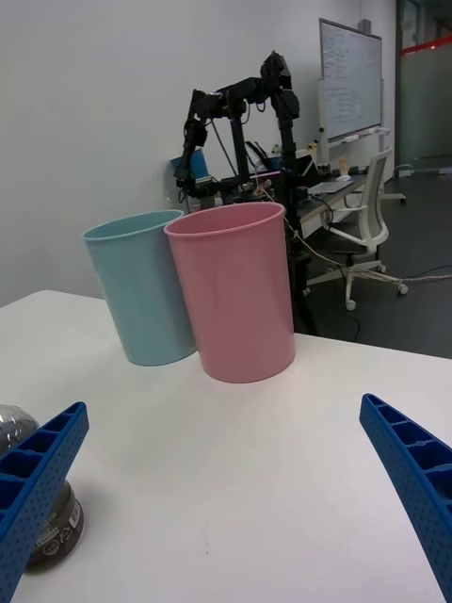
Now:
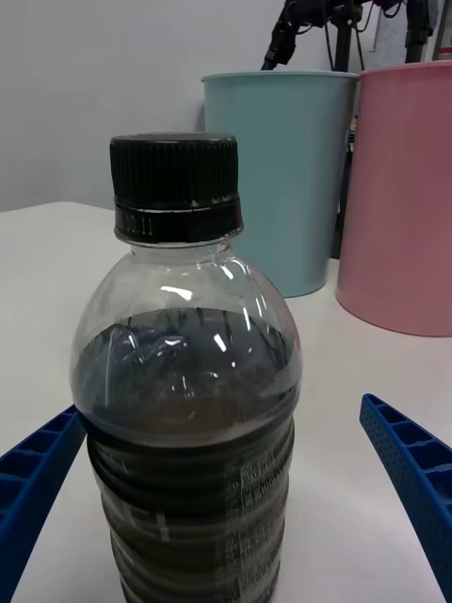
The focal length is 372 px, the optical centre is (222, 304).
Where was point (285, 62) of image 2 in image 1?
[202, 144]
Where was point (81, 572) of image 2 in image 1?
out of view
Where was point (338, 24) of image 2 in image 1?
[229, 118]
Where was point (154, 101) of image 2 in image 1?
[120, 174]
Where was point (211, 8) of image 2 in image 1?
[158, 86]
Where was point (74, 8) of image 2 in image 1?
[39, 123]
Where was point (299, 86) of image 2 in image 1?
[128, 242]
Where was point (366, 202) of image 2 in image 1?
[186, 303]
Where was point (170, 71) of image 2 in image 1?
[130, 146]
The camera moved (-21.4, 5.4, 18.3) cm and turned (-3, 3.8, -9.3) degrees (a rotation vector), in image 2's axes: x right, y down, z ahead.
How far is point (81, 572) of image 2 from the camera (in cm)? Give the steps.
In image 1: out of view, so can't triangulate
Depth ≈ 16.8 cm
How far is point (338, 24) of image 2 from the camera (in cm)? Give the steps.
In image 1: (229, 118)
Lens distortion: too large to triangulate
Depth ≈ 79.7 cm
